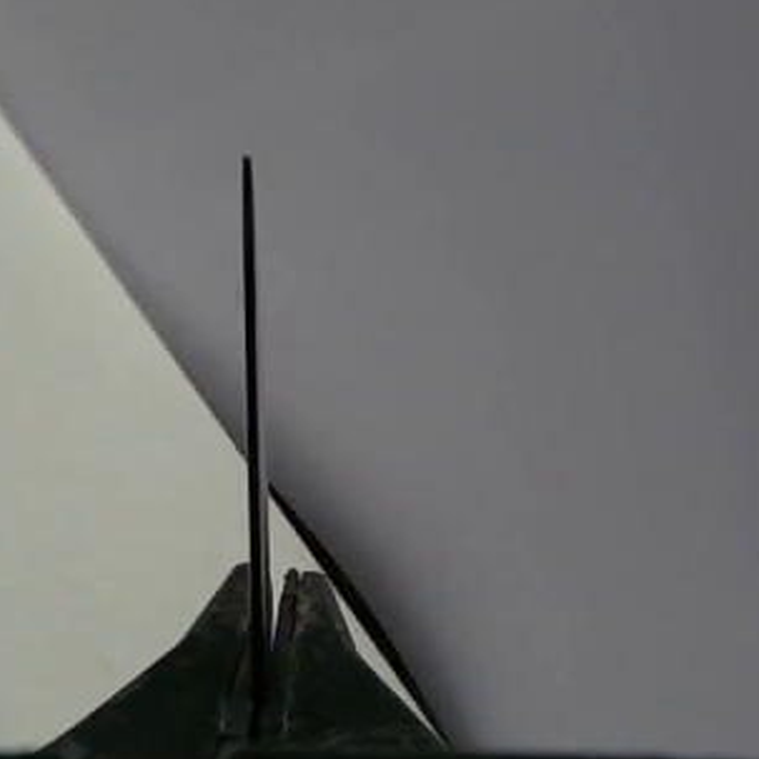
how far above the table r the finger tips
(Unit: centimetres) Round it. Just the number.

26

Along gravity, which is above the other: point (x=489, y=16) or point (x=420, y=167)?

point (x=489, y=16)

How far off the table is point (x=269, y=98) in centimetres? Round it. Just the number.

12

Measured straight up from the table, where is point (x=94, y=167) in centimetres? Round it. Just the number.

2

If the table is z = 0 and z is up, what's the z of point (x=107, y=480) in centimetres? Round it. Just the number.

0

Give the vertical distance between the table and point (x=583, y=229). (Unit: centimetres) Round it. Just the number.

23

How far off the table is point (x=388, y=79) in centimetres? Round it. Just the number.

18

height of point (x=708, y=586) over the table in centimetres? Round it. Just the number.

24

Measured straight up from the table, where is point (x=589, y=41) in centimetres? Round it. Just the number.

26

